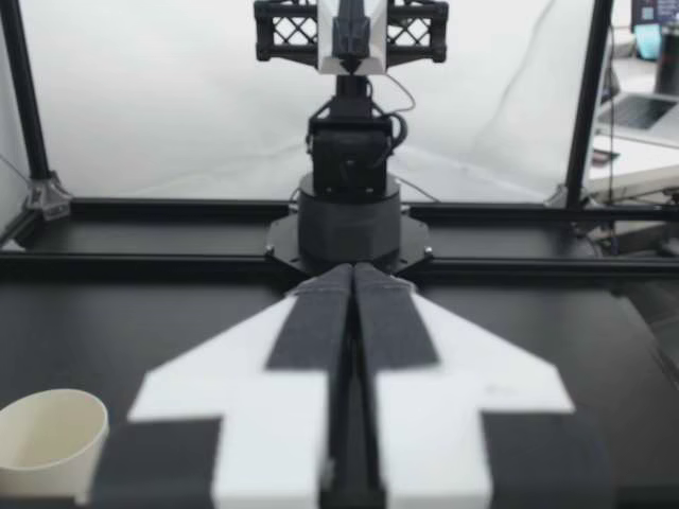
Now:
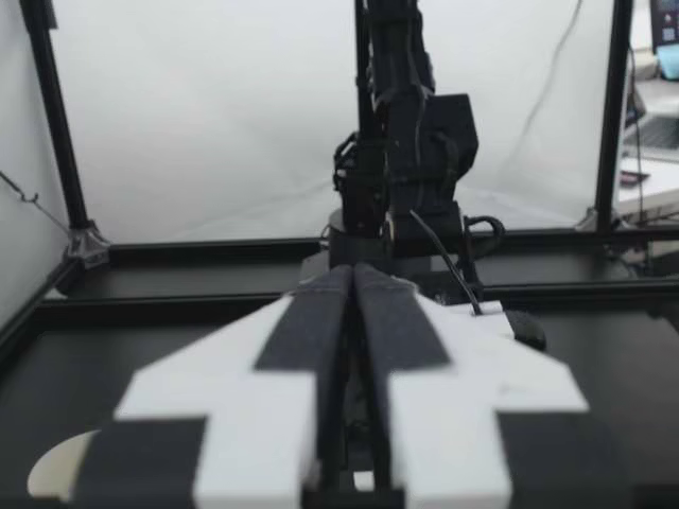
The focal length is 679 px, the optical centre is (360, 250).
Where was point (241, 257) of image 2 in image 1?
[208, 216]
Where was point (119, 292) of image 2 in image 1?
[80, 245]
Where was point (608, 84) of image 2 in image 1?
[586, 60]
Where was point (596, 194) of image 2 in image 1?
[567, 171]
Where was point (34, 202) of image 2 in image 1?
out of view
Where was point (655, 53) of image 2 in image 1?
[633, 32]
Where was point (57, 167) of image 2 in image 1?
[19, 113]
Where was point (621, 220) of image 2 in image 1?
[589, 197]
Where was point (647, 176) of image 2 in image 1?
[618, 155]
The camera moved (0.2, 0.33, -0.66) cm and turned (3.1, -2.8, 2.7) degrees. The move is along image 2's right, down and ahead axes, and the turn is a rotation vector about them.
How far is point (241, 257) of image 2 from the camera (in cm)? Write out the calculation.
Match in image 1: (208, 216)
Lens distortion: small
With the camera's turn undone = (208, 216) rotated by (-3.1, 2.8, -2.7) degrees = (242, 259)
Disparity in y = 259 - 257 = 2 px, too small to triangulate
Estimated depth ≈ 85.7 cm
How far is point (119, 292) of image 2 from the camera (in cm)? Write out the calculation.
Match in image 1: (80, 245)
Lens distortion: small
With the camera's turn undone = (80, 245) rotated by (-3.1, 2.8, -2.7) degrees = (119, 294)
Disparity in y = 294 - 292 = 2 px, too small to triangulate
Estimated depth ≈ 78.7 cm
